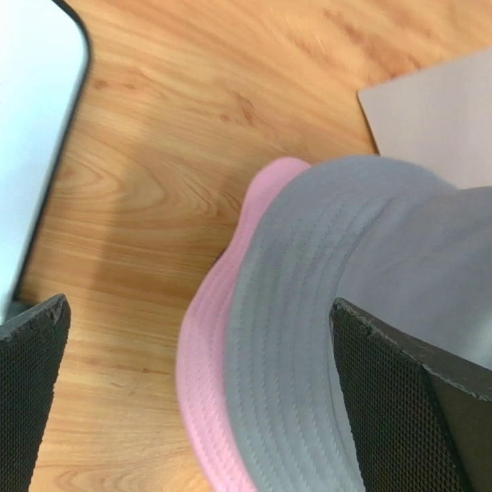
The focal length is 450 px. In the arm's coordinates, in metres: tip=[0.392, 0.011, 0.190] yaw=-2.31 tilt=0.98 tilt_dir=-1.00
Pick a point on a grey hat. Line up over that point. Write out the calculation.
Grey hat: pixel (487, 267)
Where the gripper would land: (110, 288)
Offset right in the image ≈ 0.100 m
Offset up in the image ≈ 0.014 m
Image right, in the arm's axes = (cos(yaw), sin(yaw)) = (cos(-2.31), sin(-2.31)) = (-0.674, -0.739)
Image up, in the arm's axes = (-sin(yaw), cos(yaw)) = (0.739, -0.674)
Move = offset right × image right + offset up × image up = 0.100 × (-0.674, -0.739) + 0.014 × (0.739, -0.674) = (-0.057, -0.083) m
Target = tip + move = (0.392, 0.011) + (-0.057, -0.083) = (0.335, -0.072) m
Length of the move = √((-0.057)² + (-0.083)²) = 0.101 m
Lined up already (within 0.02 m)? 0.101 ≥ 0.02, so no
